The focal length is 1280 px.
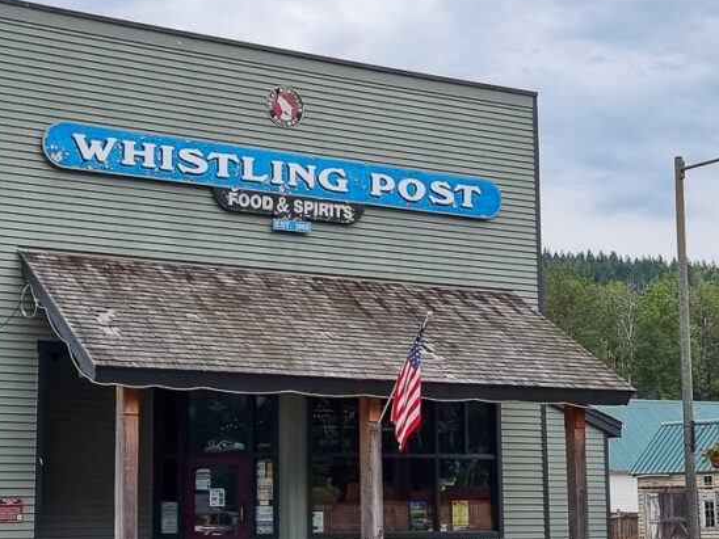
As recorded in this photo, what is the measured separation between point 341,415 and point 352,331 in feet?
4.70

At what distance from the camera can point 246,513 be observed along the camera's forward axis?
698 inches

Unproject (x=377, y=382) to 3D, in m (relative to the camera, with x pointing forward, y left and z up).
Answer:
(16.09, -0.22, -1.41)

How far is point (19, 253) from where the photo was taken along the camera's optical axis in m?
16.5

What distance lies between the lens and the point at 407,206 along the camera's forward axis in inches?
780

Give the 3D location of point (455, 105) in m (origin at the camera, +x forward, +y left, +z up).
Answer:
(20.60, -1.53, 2.61)

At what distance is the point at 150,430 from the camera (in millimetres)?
18686

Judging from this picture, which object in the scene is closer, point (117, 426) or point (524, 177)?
point (117, 426)

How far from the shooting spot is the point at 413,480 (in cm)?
1881

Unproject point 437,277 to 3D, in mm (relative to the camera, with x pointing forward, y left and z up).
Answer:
(20063, -1212, -124)

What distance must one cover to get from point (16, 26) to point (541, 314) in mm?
9246

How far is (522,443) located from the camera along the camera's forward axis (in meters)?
19.9

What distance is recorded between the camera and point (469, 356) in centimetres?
1772

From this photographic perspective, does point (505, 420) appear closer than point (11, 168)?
No

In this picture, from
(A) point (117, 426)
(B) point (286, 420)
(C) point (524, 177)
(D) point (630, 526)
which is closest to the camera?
(A) point (117, 426)

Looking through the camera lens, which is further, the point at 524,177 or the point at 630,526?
the point at 630,526

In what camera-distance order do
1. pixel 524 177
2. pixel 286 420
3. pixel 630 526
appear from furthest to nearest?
pixel 630 526
pixel 524 177
pixel 286 420

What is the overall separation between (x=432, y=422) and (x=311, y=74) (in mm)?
5498

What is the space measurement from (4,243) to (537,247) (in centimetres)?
876

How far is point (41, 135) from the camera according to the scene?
16.9 m

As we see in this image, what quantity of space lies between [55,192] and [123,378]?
12.3 ft

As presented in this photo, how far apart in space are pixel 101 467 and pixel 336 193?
5.33 meters

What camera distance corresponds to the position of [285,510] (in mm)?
17627
